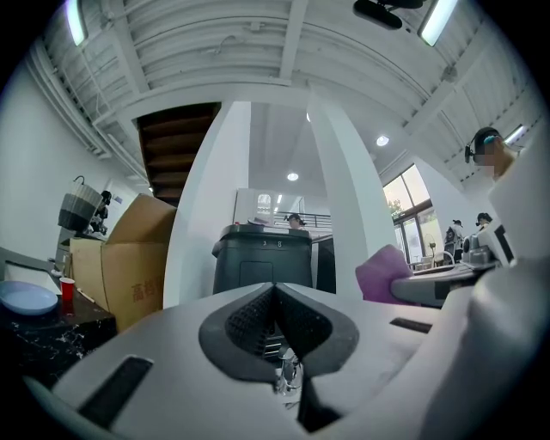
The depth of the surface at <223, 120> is 898 millimetres.
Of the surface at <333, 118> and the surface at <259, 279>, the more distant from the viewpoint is the surface at <333, 118>.
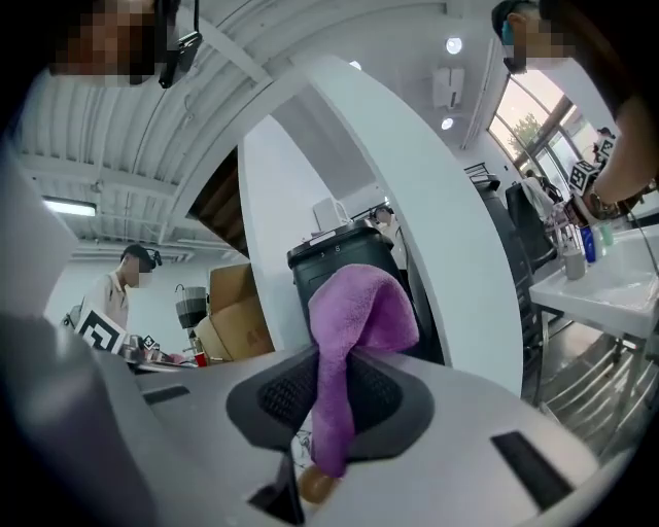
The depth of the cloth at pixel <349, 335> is 97 millimetres.
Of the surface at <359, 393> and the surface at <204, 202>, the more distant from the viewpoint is the surface at <204, 202>.
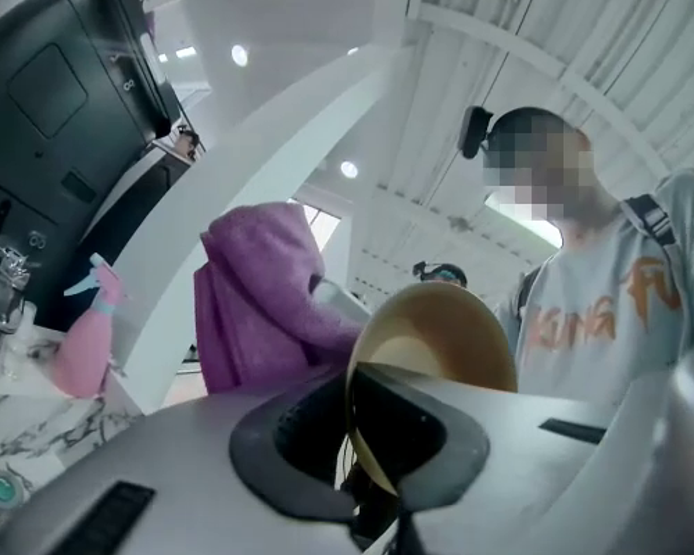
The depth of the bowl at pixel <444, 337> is 142 millimetres.
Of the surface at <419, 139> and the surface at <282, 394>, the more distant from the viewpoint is the surface at <419, 139>.
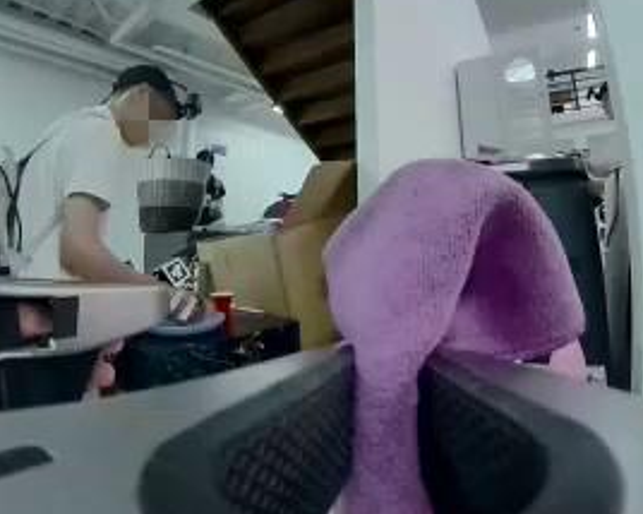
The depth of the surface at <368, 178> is 1255 millimetres.
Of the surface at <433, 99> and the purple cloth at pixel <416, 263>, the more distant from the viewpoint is the surface at <433, 99>.
